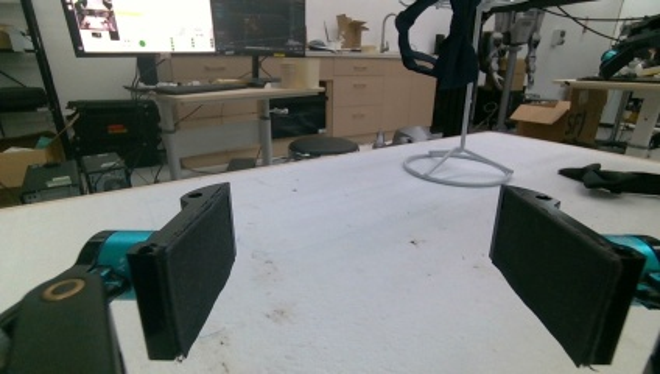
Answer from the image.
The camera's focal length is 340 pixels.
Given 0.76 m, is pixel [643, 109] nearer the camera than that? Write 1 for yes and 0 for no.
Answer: 0
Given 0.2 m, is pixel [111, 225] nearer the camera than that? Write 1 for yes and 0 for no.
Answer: 0
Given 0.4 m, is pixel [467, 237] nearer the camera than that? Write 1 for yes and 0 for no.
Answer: 1
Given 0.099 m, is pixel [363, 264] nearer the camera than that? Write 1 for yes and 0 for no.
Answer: 0
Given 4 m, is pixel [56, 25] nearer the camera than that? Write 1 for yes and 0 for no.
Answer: 1
